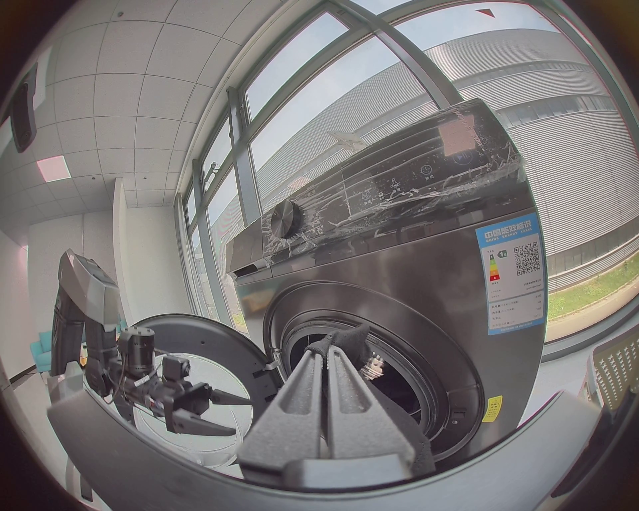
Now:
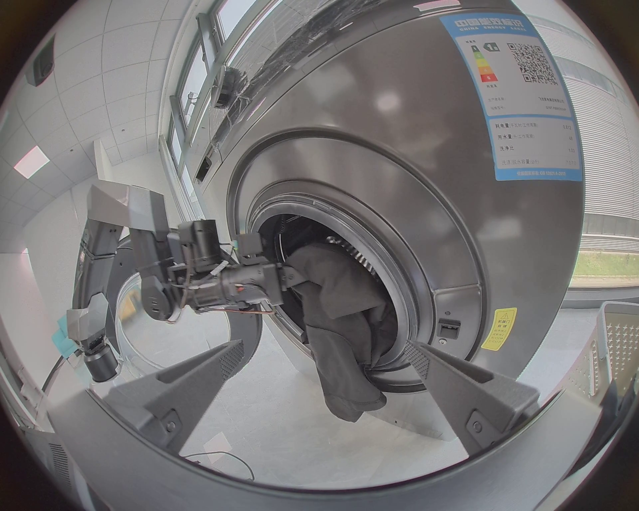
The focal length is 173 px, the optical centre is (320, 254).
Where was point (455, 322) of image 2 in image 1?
[462, 408]
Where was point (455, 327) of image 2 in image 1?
[463, 411]
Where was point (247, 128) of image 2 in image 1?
[307, 265]
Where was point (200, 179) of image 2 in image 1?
[236, 275]
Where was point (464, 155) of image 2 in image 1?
[469, 321]
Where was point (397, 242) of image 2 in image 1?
[423, 364]
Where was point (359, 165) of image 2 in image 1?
[402, 319]
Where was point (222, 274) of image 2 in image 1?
moved
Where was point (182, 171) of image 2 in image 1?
[192, 231]
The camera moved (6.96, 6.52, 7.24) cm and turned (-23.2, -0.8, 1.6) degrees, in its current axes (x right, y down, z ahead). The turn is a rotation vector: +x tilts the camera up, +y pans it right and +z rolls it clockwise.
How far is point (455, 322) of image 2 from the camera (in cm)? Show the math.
In image 1: (462, 408)
Lens distortion: too large to triangulate
Estimated depth ≈ 13.1 cm
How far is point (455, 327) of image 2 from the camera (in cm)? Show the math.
In image 1: (463, 411)
Lens distortion: too large to triangulate
Estimated depth ≈ 13.2 cm
